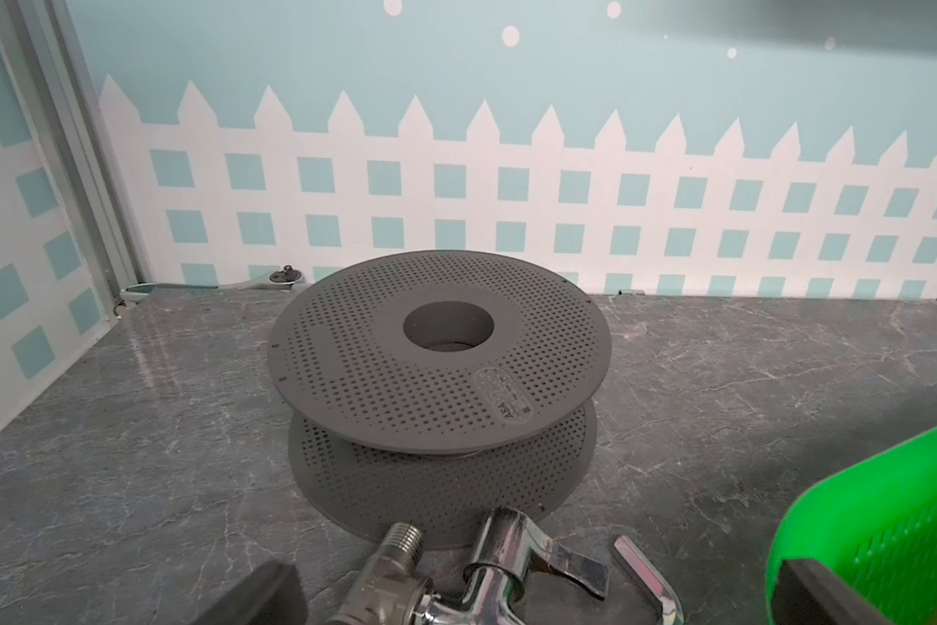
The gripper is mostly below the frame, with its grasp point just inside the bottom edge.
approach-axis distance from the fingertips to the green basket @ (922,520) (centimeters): 7.7
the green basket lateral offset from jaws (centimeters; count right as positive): 15.5
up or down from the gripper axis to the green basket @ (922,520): down
